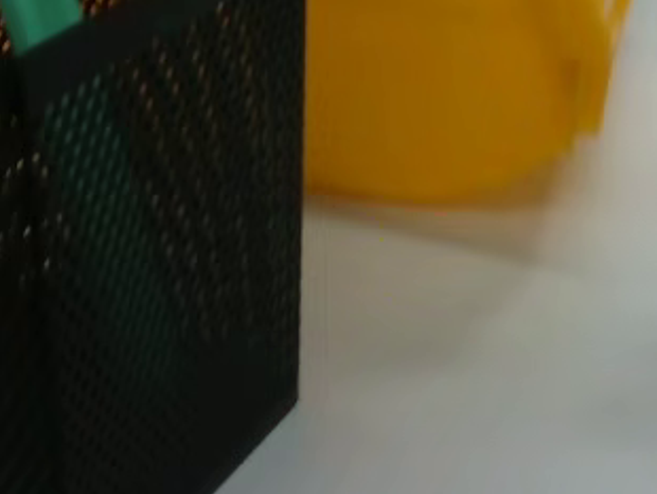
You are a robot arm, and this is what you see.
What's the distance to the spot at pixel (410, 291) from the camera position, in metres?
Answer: about 0.308 m
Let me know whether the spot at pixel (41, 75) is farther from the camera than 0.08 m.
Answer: yes
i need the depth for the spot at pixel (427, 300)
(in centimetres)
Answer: about 30.6 cm
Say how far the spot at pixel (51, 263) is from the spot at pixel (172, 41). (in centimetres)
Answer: about 3.8 cm
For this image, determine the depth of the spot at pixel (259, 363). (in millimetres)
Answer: about 253 mm
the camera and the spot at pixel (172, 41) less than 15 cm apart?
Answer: no
